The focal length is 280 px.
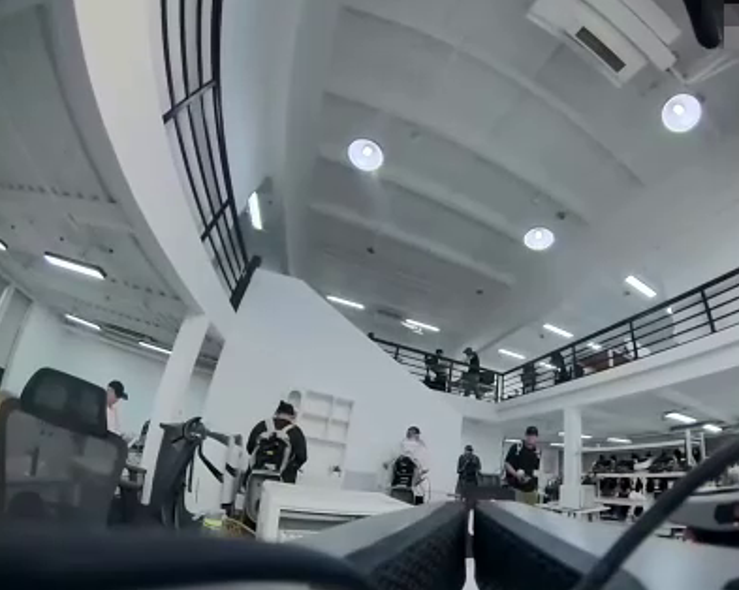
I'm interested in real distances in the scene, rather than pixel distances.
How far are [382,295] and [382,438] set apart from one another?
4191 mm

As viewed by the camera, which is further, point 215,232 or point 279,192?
point 279,192

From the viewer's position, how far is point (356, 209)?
606.9cm

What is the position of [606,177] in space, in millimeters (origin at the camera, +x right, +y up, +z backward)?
(3716, 2244, -3648)

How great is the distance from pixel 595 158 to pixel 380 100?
3.517 metres

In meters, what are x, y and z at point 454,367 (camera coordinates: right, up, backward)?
(1.990, -1.727, -6.465)

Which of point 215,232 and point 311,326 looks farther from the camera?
point 311,326

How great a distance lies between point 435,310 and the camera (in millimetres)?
7385

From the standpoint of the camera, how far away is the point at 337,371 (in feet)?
14.315

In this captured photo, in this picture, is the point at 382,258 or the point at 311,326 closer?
the point at 311,326

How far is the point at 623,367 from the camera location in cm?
291.0

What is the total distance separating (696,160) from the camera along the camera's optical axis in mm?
2535

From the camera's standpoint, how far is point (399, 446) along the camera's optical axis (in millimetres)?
3925

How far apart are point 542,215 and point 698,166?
2.936 meters

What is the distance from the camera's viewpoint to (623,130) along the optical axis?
3036mm

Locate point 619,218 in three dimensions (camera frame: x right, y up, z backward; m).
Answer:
(4.312, 1.669, -3.879)

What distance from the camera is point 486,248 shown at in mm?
5716

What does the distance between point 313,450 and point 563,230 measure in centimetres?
574.5

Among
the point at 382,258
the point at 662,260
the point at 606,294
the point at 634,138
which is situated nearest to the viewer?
the point at 634,138

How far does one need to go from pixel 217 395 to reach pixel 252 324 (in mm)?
1181

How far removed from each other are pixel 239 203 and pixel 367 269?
355.9cm

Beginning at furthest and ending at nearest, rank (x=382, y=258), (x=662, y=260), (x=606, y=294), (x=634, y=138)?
(x=382, y=258), (x=606, y=294), (x=662, y=260), (x=634, y=138)

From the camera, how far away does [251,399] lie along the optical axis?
394.9 cm
